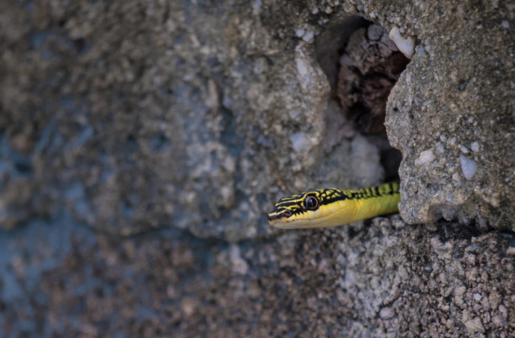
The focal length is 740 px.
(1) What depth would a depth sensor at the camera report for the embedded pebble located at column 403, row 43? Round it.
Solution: It's 23 centimeters away.
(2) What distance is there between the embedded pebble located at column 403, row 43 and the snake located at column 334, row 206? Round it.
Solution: Looks like 6 centimeters.
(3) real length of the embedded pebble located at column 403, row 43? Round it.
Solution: 1 centimeter or so.
